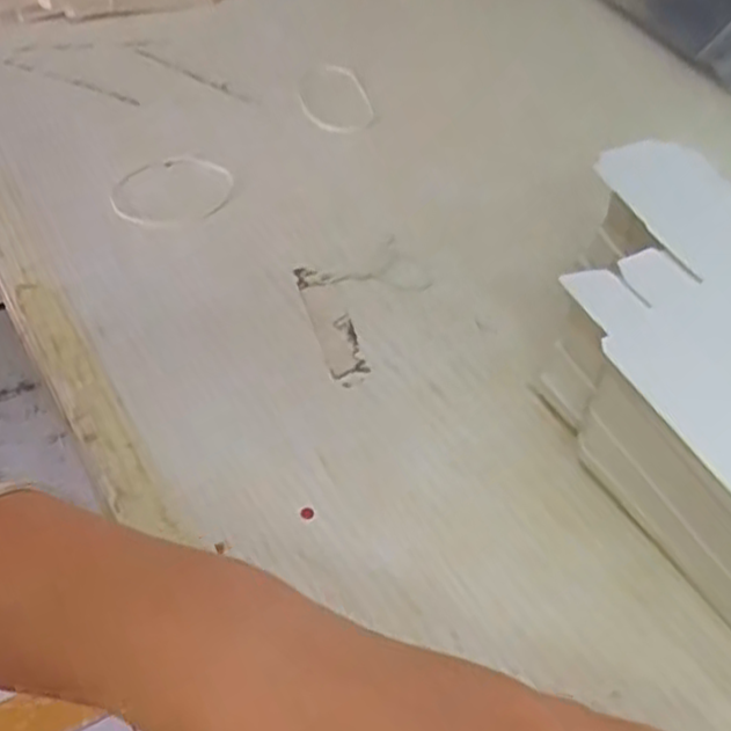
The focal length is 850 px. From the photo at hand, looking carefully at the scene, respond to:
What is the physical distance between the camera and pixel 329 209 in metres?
0.408

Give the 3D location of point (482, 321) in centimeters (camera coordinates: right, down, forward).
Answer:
(5.1, -1.9, 37.1)

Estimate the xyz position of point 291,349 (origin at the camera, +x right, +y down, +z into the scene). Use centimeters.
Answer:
(-3.0, -0.7, 34.5)

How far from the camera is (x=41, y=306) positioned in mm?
358

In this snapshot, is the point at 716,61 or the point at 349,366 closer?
the point at 349,366

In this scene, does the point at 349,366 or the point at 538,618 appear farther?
the point at 349,366

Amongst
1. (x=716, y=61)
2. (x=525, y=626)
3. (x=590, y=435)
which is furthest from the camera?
(x=716, y=61)

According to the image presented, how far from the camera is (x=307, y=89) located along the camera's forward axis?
0.488m

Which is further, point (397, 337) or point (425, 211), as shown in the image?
point (425, 211)

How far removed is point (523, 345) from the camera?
35.8cm

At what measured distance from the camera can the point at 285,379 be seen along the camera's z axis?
1.094ft

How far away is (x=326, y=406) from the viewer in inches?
12.98

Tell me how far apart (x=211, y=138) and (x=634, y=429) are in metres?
0.279

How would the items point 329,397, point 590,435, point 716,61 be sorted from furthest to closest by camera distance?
point 716,61 > point 329,397 > point 590,435

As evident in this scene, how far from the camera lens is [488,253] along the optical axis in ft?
1.301

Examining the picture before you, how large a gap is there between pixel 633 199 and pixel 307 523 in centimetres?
18.0

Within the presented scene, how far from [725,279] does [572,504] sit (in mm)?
103

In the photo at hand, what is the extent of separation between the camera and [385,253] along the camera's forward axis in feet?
1.284

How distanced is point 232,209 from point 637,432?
0.735 ft

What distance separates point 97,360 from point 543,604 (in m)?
0.193

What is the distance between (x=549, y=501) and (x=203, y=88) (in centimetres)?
32.5

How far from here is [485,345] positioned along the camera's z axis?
1.186ft

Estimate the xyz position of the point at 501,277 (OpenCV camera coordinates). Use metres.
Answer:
(0.062, -0.040, 0.386)
